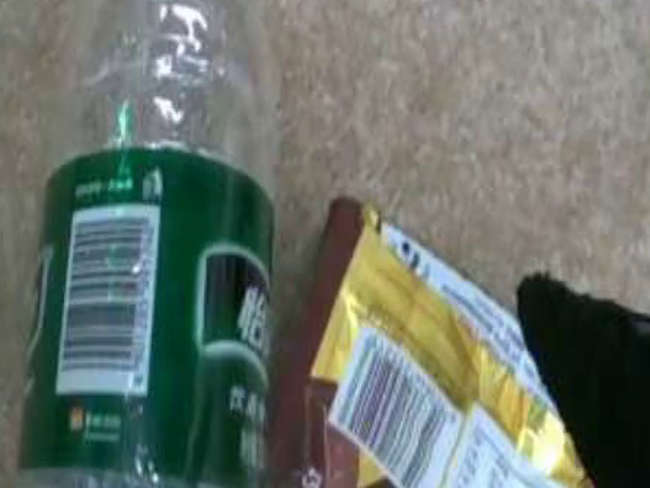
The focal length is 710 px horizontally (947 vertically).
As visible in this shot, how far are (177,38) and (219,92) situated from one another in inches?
0.59

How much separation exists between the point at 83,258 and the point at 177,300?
0.022 m

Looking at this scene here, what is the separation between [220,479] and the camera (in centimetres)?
14.5

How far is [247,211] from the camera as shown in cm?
16.3

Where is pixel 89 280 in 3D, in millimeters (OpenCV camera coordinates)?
(-50, 6, 146)

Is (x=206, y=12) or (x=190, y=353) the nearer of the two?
(x=190, y=353)

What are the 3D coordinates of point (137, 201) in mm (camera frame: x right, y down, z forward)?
(-41, -7, 150)

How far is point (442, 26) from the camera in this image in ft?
0.871

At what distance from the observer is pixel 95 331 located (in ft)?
0.468

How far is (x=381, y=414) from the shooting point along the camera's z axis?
21.1 cm

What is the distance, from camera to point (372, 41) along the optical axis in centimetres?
25.5

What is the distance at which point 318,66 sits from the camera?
246 millimetres

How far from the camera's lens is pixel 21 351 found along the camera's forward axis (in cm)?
19.5

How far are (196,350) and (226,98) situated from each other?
0.048 m

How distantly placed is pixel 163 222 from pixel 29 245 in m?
0.073

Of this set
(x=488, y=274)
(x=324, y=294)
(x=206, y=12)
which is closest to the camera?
(x=206, y=12)

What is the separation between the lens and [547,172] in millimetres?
272

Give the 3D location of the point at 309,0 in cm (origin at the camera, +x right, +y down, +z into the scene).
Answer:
(-0.6, -6.2, 24.9)

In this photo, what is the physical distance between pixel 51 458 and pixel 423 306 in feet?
0.404

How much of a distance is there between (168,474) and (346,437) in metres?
0.075

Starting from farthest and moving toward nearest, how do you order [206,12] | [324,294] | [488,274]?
[488,274], [324,294], [206,12]

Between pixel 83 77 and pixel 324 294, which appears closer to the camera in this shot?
pixel 83 77

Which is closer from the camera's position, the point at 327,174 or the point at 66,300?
the point at 66,300
